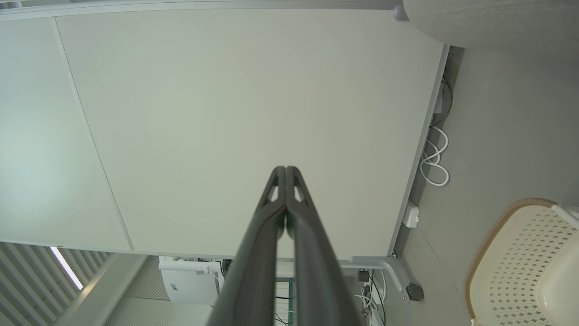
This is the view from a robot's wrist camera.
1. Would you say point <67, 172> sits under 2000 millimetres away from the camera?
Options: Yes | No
Yes
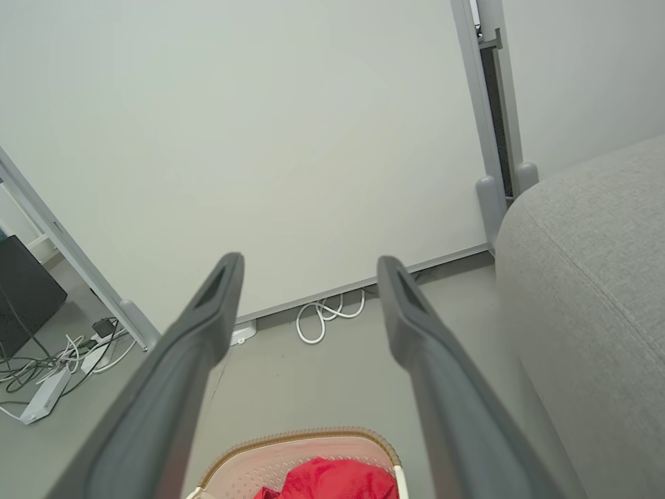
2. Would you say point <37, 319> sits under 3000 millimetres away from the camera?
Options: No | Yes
Yes
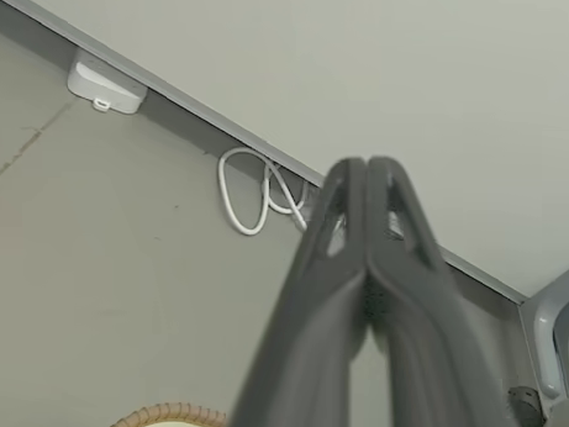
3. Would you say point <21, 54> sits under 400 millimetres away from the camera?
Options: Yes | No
No
